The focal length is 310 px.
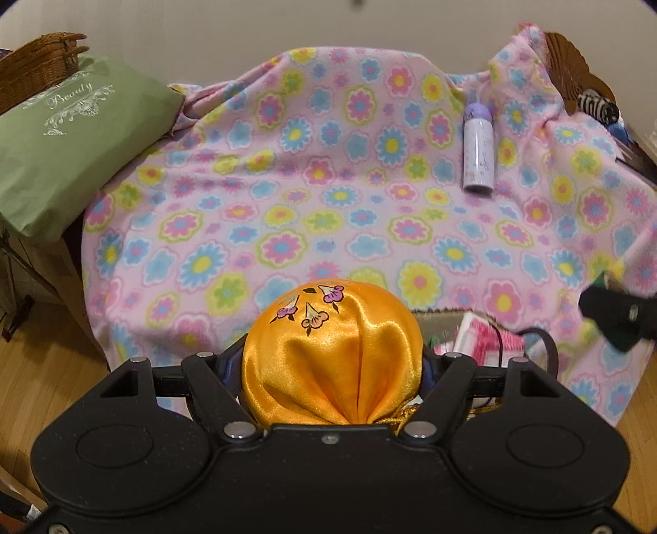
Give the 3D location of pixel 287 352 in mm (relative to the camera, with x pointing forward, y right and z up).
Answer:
(101, -15, -29)

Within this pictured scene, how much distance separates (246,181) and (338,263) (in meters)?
0.274

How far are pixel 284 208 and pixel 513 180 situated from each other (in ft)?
1.430

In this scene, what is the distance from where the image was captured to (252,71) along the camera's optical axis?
52.1 centimetres

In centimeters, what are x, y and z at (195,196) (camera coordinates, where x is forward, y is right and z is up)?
(48.5, -23.6, 12.4)

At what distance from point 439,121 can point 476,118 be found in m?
0.079

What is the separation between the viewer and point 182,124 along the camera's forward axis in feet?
1.827

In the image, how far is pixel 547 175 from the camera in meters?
0.430

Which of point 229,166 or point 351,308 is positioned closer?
point 351,308

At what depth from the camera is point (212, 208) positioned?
1.534ft

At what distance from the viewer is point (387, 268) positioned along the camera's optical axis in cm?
35.7

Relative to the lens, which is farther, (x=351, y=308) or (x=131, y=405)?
(x=351, y=308)

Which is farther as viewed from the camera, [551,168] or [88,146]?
[551,168]

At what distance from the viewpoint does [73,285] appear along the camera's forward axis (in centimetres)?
47.4

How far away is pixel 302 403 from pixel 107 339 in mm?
416

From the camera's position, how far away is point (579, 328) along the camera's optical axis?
0.275 m

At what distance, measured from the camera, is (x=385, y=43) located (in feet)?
1.636

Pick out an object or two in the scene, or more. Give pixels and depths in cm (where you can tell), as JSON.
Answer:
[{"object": "orange satin pouch", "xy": [332, 353], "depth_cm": 10.1}, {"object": "green pillow", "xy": [61, 148]}, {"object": "wicker basket", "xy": [32, 69]}, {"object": "purple cap", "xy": [478, 111], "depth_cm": 51.1}, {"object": "flowered pink blanket", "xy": [328, 185], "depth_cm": 55.1}]
